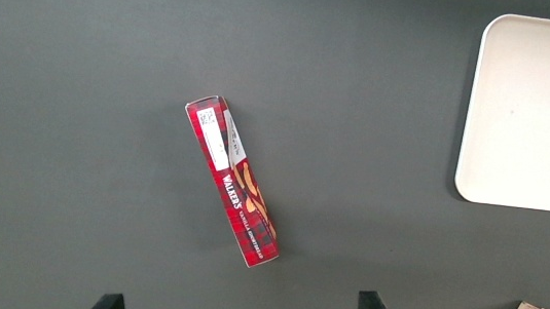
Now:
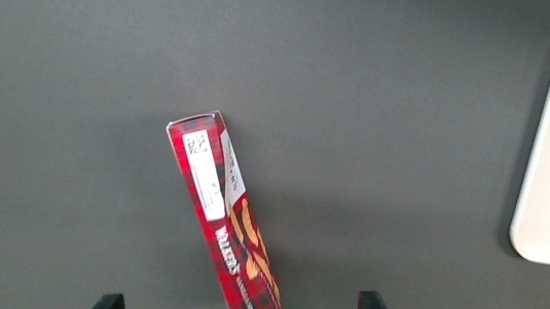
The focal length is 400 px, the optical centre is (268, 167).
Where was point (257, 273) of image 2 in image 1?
[254, 209]
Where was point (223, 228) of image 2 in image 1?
[228, 176]
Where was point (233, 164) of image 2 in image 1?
[235, 136]
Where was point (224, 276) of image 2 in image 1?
[230, 211]
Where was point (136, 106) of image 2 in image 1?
[161, 97]
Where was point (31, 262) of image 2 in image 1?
[88, 219]
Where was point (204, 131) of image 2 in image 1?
[211, 108]
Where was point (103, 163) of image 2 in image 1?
[138, 141]
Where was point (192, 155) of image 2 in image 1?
[204, 125]
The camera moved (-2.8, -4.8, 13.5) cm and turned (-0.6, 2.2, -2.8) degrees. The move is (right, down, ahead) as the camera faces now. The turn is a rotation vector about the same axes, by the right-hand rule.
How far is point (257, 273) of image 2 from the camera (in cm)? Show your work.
Match in image 1: (254, 209)
Lens distortion: small
Corrected for the turn = (254, 209) rotated by (0.6, -2.2, 2.8) degrees = (237, 204)
Disparity in y = 204 - 273 = -69 px
Pixels from centre = 204 - 167 = 37 px
Depth = (focal length * move down - pixels from centre * move ahead) / disparity = (400 * (-4.8) - 37 * 13.5) / (-69) = (-1920 - 499.5) / (-69) = -2419.5 / (-69) = 35.1 cm
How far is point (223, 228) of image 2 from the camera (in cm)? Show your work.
Match in image 1: (228, 176)
Lens distortion: small
Corrected for the turn = (228, 176) rotated by (0.6, -2.2, 2.8) degrees = (212, 169)
Disparity in y = 169 - 228 = -59 px
Pixels from centre = 169 - 167 = 2 px
Depth = (focal length * move down - pixels from centre * move ahead) / disparity = (400 * (-4.8) - 2 * 13.5) / (-59) = (-1920 - 27) / (-59) = -1947 / (-59) = 33.0 cm
